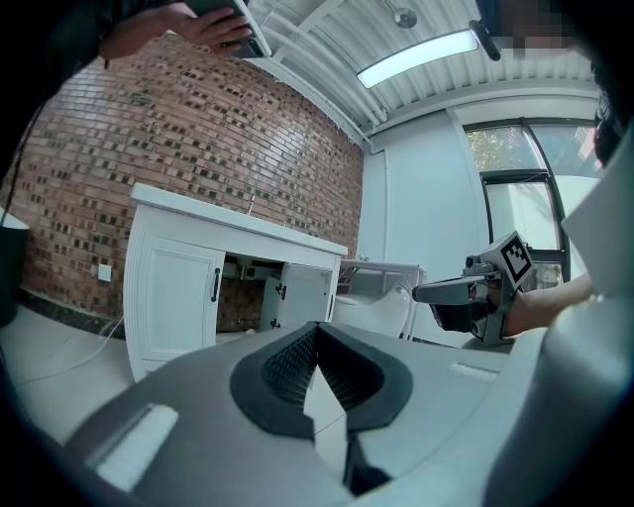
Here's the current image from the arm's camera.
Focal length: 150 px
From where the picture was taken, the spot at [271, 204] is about 1.11 meters away.
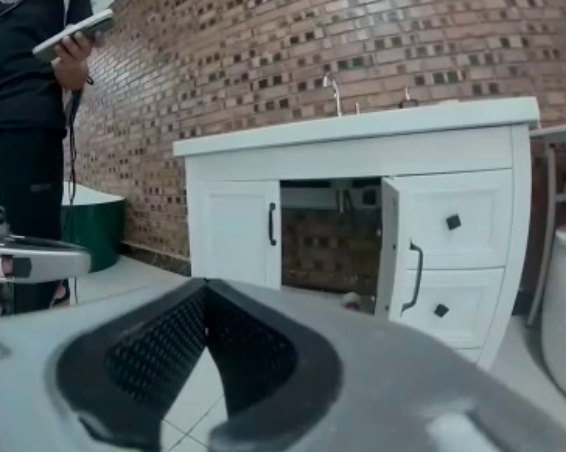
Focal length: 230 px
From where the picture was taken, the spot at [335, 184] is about 0.84 meters away.
